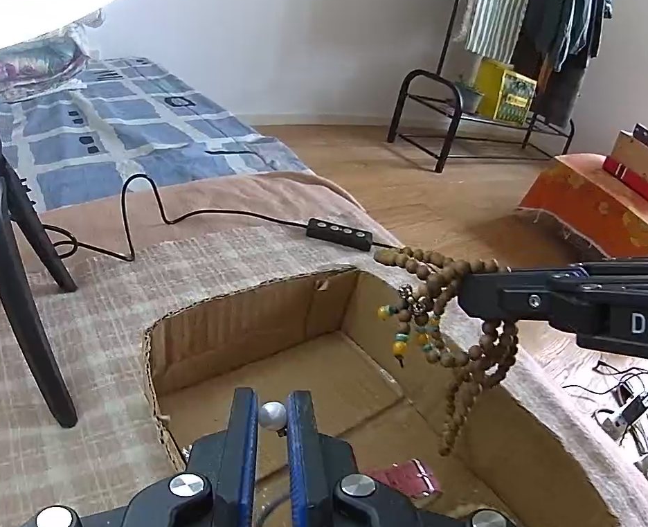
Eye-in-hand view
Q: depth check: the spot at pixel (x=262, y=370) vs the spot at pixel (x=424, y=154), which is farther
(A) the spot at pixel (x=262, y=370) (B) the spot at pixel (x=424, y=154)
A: (B)
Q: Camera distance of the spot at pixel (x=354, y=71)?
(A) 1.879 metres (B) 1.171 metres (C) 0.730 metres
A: (A)
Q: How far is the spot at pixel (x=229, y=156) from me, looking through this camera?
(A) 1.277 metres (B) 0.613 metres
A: (B)
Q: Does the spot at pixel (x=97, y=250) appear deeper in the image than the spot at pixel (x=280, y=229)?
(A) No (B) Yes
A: (A)
